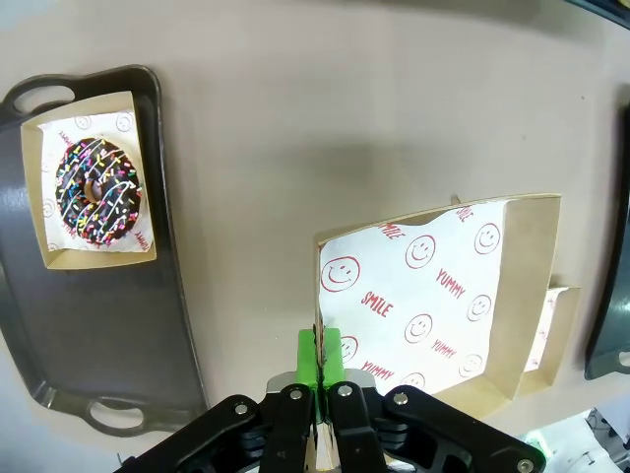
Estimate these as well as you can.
Operator: What's the straight distance from the surface at (320, 241) over to the surface at (489, 33)?
Robot: 28.1 centimetres.
Operator: What's the spatial distance between the surface at (338, 404) and the surface at (396, 450)?
Robot: 2.5 centimetres.
Operator: closer to camera: the surface at (320, 241) or the surface at (46, 240)?
Robot: The surface at (320, 241).
